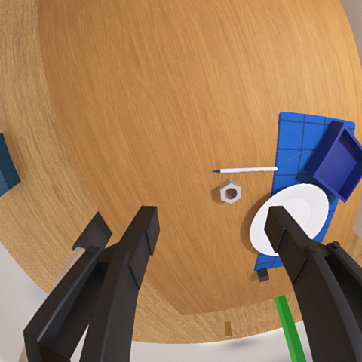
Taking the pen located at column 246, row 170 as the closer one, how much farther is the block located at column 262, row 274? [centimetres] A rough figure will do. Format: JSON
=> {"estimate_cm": 11}
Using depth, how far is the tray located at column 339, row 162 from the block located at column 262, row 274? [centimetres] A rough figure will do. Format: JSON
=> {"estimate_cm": 37}
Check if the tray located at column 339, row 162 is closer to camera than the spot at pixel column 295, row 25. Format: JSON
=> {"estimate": false}
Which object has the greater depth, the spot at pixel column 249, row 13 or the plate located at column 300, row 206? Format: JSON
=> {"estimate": "plate located at column 300, row 206"}
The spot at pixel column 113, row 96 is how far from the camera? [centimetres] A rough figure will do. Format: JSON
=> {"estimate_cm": 28}
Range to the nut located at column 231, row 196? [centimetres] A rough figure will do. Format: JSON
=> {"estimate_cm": 34}
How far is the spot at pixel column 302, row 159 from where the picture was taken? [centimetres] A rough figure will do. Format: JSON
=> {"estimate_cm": 30}
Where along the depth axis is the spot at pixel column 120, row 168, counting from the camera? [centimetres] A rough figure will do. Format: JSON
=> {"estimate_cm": 34}
